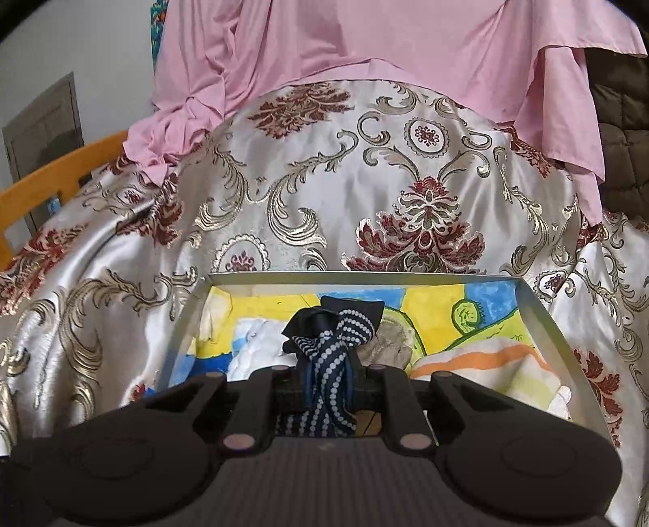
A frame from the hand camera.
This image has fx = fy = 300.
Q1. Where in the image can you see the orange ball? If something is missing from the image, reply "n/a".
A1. n/a

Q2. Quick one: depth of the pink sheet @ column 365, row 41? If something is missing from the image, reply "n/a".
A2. 53.7 centimeters

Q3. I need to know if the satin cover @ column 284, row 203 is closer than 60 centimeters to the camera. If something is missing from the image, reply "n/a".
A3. Yes

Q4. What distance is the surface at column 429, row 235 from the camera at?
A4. 32.8 centimeters

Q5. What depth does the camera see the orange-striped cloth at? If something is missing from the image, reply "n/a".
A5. 16.3 centimeters

